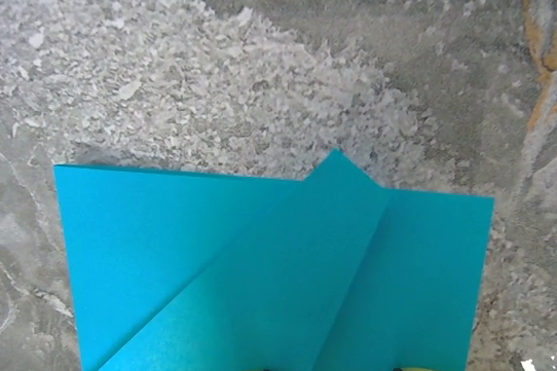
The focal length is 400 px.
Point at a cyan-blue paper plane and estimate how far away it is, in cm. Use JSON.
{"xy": [332, 280], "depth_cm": 8.4}
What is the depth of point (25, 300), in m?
0.104
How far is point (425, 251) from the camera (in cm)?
8.2
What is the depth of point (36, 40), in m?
0.085
